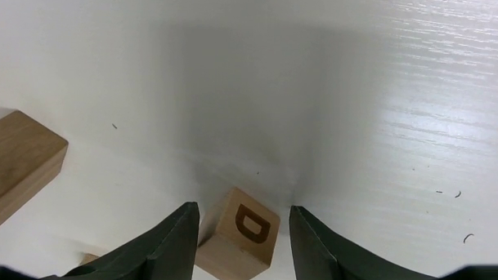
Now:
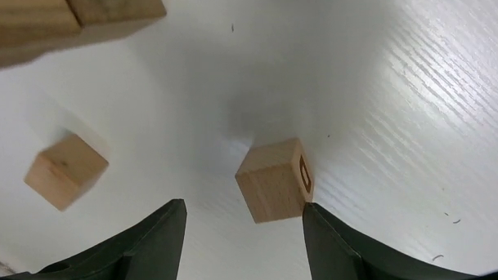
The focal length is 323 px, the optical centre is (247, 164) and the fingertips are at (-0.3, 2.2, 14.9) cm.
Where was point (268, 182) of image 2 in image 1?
[213, 253]
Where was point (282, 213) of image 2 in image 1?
[246, 273]
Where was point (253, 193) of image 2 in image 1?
[212, 267]
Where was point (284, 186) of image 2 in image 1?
[228, 251]
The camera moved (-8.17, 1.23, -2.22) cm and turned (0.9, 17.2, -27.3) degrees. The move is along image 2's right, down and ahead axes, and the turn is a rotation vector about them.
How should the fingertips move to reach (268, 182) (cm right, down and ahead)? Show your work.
Match in image 1: (213, 253)
Lens distortion: small
With the camera's turn undone = (213, 253) rotated by (-0.9, -17.2, 27.3) degrees = (68, 215)
Shift in x = 68 - 268 = -200 px
Pixels from centre = 68 - 247 = -179 px
Depth = (focal length × move right - pixels from centre × move ahead) / shift = (323 × (-8.17) - (-179) × (-2.22)) / (-200) = (-2638.91 - 397.38) / (-200) = -3036.29 / (-200) = 15.2 cm
Right of the camera = (x - centre x) × depth / focal length = (268 - 247) × 15.2 / 323 = 1.0 cm
Down from the camera = (y - centre y) × depth / focal length = (182 - 164) × 15.2 / 323 = 0.8 cm
Offset = (right, down, depth) - fingertips = (1.0, 0.8, 15.2) - (-0.3, 2.2, 14.9) = (1.3, -1.4, 0.3) cm
Between the fingers? maybe
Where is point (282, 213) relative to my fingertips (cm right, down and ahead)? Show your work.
Match in image 1: (246, 273)
Lens distortion: small
With the camera's turn undone = (246, 273) rotated by (-0.9, -17.2, 27.3) degrees = (93, 249)
Shift in x = 93 - 282 = -189 px
Pixels from centre = 93 - 247 = -154 px
Depth = (focal length × move right - pixels from centre × move ahead) / shift = (323 × (-8.17) - (-154) × (-2.22)) / (-189) = (-2638.91 - 341.88) / (-189) = -2980.79 / (-189) = 15.8 cm
Right of the camera = (x - centre x) × depth / focal length = (282 - 247) × 15.8 / 323 = 1.7 cm
Down from the camera = (y - centre y) × depth / focal length = (213 - 164) × 15.8 / 323 = 2.4 cm
Offset = (right, down, depth) - fingertips = (1.7, 2.4, 15.8) - (-0.3, 2.2, 14.9) = (2.0, 0.2, 0.9) cm
Between the fingers? maybe
